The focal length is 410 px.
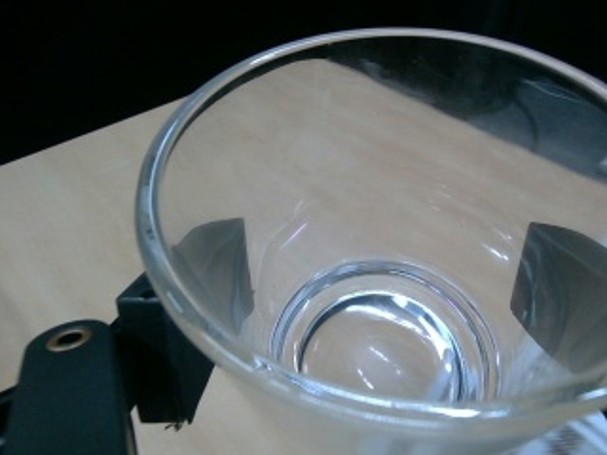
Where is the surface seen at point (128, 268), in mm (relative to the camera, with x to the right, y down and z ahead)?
(-136, 32, 336)

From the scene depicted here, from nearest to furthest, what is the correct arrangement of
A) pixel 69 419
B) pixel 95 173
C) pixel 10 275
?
1. pixel 69 419
2. pixel 10 275
3. pixel 95 173

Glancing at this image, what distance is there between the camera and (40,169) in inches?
17.26

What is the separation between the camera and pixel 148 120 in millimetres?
498

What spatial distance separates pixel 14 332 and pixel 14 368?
30 mm

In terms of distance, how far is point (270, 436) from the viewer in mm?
238

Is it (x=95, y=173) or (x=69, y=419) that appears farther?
(x=95, y=173)

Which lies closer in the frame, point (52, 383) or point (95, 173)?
point (52, 383)

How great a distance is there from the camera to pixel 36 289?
327 mm

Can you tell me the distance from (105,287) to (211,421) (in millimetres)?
141

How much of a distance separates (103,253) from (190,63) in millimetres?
337

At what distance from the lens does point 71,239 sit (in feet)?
1.192

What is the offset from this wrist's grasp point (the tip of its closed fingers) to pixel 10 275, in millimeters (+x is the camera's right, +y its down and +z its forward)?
(-244, 31, 227)

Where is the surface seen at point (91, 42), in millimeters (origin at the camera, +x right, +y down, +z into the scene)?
(-248, -219, 509)

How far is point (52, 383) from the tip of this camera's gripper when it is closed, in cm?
7.6

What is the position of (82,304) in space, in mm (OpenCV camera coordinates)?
(-160, 56, 315)

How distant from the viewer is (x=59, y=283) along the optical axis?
1.081 ft

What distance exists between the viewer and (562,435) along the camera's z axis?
222mm

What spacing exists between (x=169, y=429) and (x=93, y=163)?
300mm

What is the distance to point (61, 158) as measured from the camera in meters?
0.451

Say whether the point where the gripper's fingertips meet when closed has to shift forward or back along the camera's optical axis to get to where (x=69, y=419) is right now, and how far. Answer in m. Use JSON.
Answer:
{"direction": "back", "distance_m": 0.060}

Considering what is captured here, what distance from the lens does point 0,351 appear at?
291 mm

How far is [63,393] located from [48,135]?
561 mm

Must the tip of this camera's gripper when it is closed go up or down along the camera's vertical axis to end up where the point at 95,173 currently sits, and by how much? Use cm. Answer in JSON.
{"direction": "up", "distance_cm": 6.0}

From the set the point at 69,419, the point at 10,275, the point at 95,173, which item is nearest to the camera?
the point at 69,419
